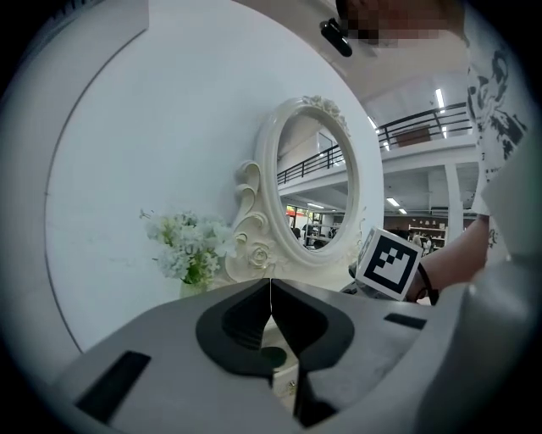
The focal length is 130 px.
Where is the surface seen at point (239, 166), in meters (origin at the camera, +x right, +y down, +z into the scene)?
(-0.081, -0.132, 0.314)

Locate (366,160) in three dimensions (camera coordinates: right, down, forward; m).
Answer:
(0.608, -0.362, 0.664)

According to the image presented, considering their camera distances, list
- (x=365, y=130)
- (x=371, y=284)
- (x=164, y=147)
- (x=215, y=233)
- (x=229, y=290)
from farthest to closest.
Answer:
(x=365, y=130) → (x=164, y=147) → (x=215, y=233) → (x=371, y=284) → (x=229, y=290)

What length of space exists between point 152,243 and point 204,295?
29.1 centimetres

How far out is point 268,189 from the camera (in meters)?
0.32

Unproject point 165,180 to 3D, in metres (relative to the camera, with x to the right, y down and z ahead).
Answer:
(-0.252, -0.088, 0.252)

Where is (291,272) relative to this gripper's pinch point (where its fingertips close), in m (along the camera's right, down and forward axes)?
(0.059, 0.119, 0.270)

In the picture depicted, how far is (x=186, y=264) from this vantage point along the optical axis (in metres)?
0.15

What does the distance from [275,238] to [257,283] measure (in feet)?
0.82

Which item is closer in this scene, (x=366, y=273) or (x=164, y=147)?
(x=366, y=273)

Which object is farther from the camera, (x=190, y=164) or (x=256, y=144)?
(x=256, y=144)

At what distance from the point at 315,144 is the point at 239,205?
15.30 inches

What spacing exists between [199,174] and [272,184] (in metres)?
0.19

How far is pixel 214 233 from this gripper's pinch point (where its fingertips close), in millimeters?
131

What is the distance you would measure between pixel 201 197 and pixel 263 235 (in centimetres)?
18.6

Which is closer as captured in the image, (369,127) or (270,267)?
(270,267)

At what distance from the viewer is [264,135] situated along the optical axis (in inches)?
12.56

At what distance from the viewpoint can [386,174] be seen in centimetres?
219.6

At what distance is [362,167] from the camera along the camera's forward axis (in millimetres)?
553

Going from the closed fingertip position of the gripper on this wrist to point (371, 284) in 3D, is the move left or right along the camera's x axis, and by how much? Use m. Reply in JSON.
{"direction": "right", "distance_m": 0.105}

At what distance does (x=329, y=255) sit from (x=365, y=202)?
0.36 metres

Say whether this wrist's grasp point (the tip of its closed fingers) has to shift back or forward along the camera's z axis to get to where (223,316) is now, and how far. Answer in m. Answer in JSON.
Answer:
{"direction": "back", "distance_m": 0.055}

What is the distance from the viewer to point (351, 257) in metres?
0.53

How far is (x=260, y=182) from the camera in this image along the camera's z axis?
311 mm

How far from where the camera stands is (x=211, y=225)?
197 mm

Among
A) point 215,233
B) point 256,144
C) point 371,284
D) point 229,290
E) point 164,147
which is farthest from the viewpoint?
point 256,144

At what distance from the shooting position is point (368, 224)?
657 millimetres
